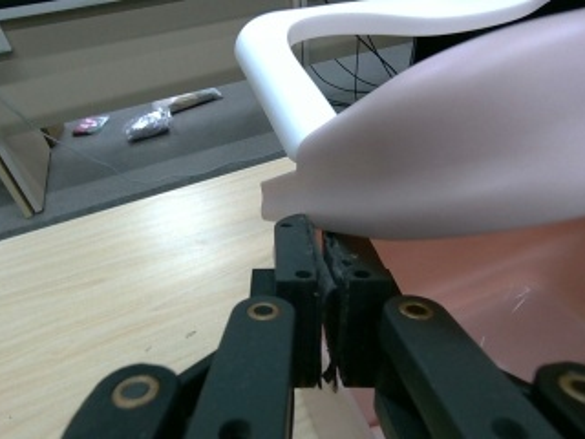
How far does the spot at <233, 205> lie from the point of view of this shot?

Measured from the camera, the spot at <233, 205> is 0.428 metres away.

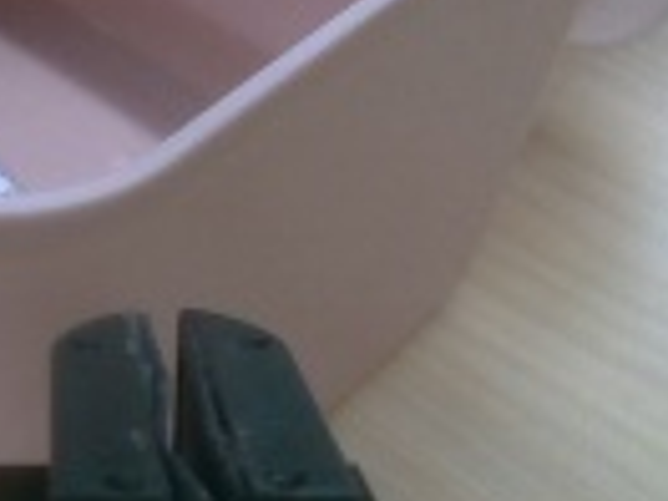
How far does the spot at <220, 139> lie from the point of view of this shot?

Measured from the camera, the spot at <220, 139> is 0.109 metres away.

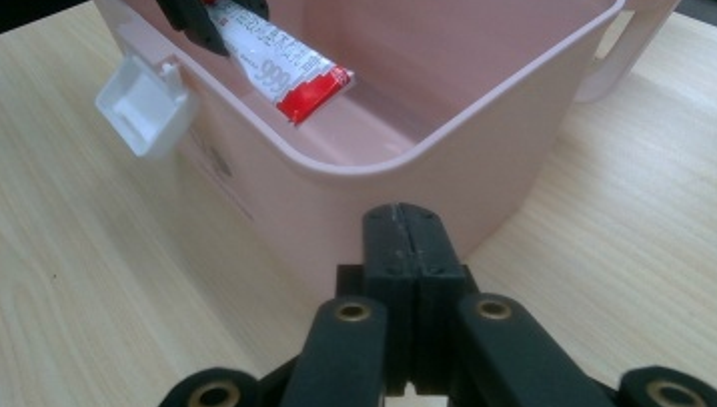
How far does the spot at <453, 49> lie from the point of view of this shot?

Measured from the camera, the spot at <453, 49> is 0.261 metres away.

